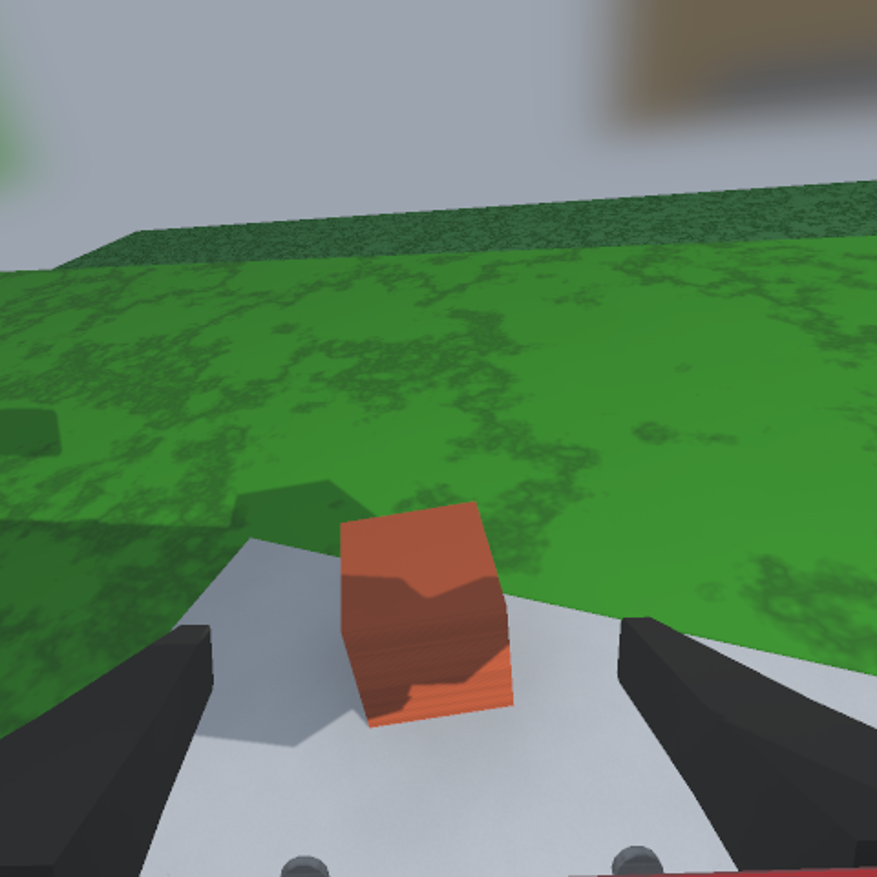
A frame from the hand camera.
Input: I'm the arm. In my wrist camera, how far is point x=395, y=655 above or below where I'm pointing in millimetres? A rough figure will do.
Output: 21 down
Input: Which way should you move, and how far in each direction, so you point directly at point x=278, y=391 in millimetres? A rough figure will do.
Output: 70 to the left; 28 up
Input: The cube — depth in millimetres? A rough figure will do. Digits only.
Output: 165
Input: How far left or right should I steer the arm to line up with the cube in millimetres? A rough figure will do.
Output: 4 to the right
